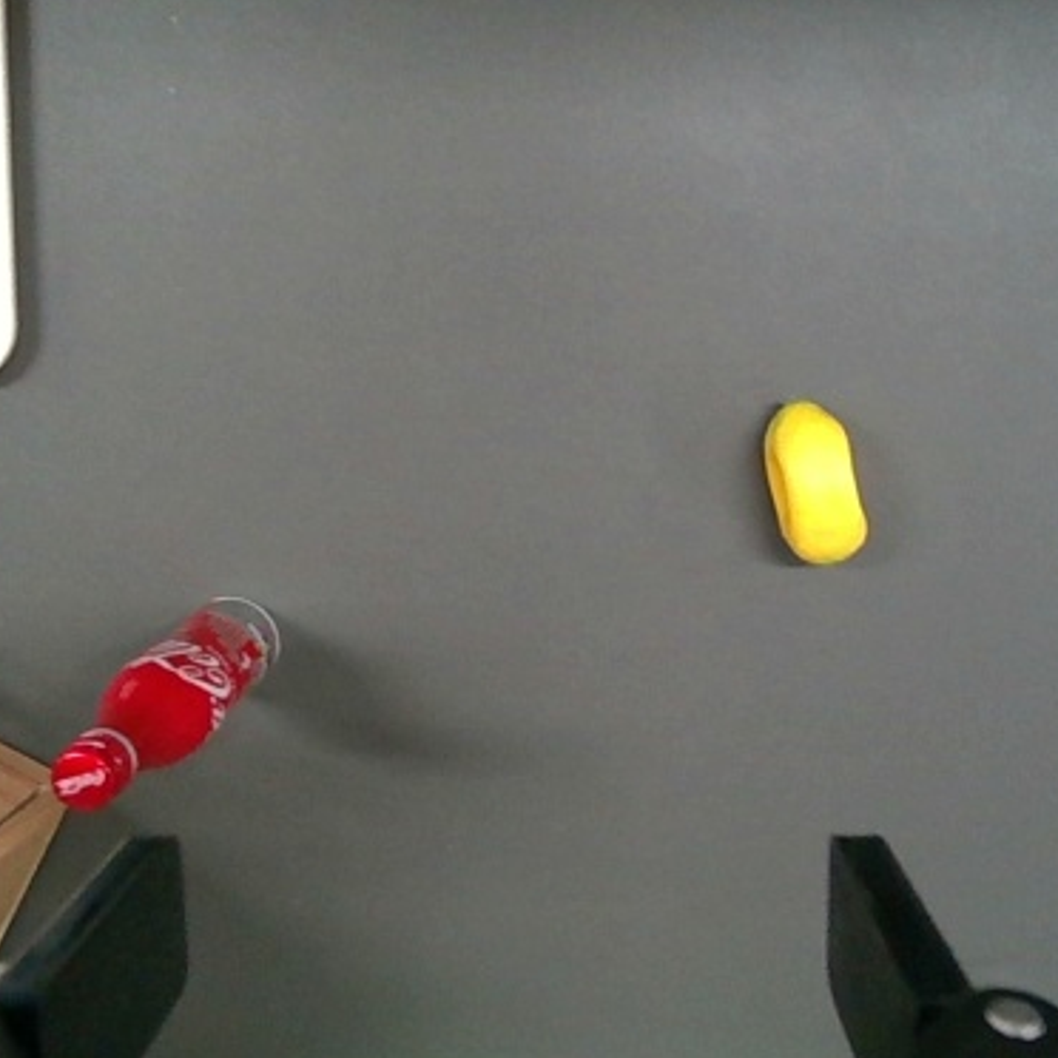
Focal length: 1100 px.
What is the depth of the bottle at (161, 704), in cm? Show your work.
True size ≈ 5.2 cm
Endpoints: (123, 666), (200, 743)
Size in pixels = √((200 − 123)² + (743 − 666)²) = 109 px
Distance = focal length × true size / size in pixels = 1100 × 5.2 / 109 = 52.5 cm
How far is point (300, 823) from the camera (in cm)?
64.1
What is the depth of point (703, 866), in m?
0.642
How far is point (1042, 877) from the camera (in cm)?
64.1
